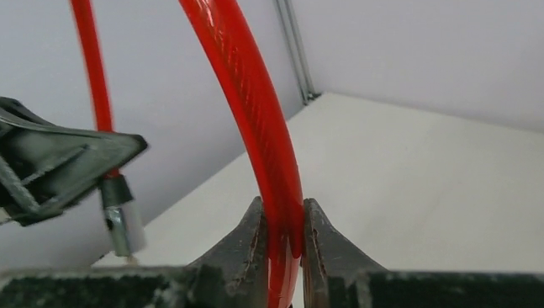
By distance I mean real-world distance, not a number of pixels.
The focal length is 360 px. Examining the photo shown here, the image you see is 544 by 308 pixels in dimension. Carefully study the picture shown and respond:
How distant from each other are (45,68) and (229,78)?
65.4cm

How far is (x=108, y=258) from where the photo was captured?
681 mm

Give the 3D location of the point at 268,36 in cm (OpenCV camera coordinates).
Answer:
(-0.7, -28.9, 90.1)

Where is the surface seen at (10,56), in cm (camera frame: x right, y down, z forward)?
(-41.3, -15.3, 58.9)

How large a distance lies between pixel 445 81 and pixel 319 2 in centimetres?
33.0

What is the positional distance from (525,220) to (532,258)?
64mm

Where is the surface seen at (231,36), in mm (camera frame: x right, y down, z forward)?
(-10, -29, 92)

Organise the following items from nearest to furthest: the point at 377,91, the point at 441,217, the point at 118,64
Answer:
1. the point at 441,217
2. the point at 118,64
3. the point at 377,91

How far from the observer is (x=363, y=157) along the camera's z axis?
69.4cm

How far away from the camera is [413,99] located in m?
0.777

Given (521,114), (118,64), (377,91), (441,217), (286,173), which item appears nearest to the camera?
(286,173)

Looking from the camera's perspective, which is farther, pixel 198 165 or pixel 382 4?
pixel 198 165

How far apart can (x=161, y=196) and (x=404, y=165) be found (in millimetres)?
524

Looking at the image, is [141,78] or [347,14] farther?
[347,14]

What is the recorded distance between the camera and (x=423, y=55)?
27.65 inches

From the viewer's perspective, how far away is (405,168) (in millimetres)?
635

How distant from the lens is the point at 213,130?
0.866 m

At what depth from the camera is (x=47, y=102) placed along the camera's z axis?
63.7 centimetres

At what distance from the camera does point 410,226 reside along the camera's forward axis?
529mm

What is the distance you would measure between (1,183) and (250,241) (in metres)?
0.243

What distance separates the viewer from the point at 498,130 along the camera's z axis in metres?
0.640

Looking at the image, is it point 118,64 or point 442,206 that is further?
point 118,64

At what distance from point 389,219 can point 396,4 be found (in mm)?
412
